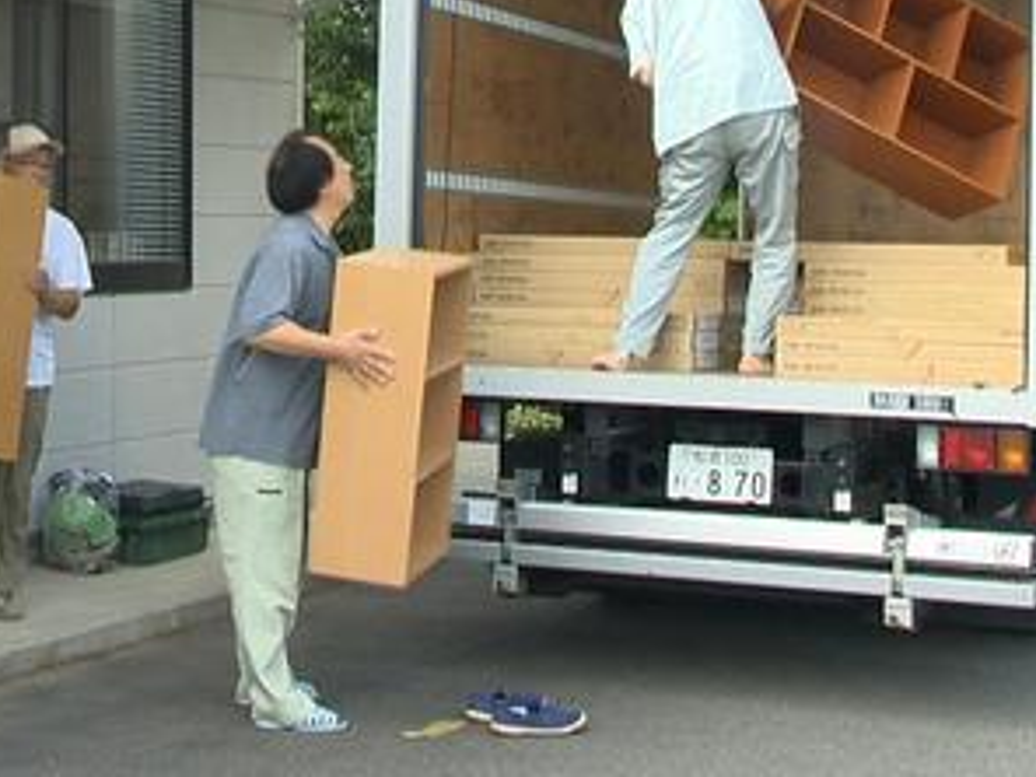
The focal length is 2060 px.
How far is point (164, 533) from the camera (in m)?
8.38
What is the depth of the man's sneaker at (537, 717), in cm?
598.8
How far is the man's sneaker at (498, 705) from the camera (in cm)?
611.7
